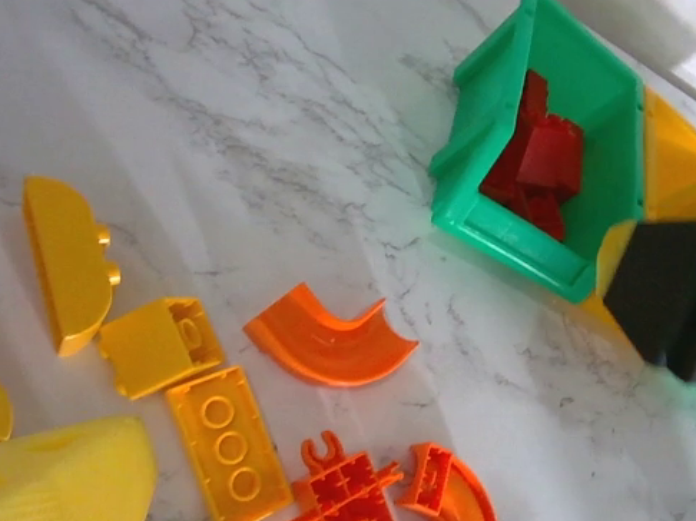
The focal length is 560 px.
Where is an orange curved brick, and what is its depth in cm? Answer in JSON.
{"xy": [331, 341], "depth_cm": 27.5}
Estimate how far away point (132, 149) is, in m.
0.262
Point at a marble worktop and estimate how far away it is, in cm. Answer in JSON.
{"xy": [188, 105], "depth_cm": 28.7}
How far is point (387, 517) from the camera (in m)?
0.253
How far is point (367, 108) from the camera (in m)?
0.357
